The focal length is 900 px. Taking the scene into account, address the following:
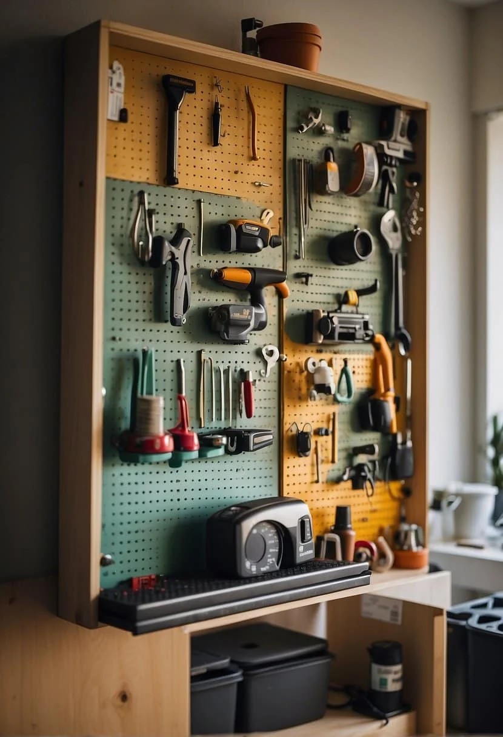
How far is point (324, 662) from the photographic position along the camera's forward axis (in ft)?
8.45

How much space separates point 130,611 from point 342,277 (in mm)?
1253

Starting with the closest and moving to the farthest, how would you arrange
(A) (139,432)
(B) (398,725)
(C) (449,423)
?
(A) (139,432), (B) (398,725), (C) (449,423)

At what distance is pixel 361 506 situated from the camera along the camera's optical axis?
277 cm

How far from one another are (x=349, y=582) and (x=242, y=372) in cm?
63

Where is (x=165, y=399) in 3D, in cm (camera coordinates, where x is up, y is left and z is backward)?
(-8, 22, -228)

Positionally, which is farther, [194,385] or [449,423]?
[449,423]

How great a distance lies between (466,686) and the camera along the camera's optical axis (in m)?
2.78

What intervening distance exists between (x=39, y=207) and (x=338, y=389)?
3.40ft

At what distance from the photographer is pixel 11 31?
2.16 m

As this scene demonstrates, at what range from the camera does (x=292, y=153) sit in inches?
102

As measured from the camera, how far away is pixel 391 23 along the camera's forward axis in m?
3.14

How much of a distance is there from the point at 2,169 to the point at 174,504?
0.93 m

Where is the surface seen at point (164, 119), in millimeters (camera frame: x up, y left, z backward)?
(637, 222, -2291)

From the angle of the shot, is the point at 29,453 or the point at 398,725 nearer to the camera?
the point at 29,453

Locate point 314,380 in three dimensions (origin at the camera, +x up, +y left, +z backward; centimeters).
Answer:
(-4, -19, -262)

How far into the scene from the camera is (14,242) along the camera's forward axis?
216 centimetres

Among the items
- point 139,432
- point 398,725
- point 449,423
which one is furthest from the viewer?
point 449,423

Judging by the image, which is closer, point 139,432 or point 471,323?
point 139,432

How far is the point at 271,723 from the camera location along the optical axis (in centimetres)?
247

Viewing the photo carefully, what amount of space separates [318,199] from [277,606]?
3.85ft

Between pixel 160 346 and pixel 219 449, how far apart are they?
304 millimetres

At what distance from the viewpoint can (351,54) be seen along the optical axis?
2986 millimetres
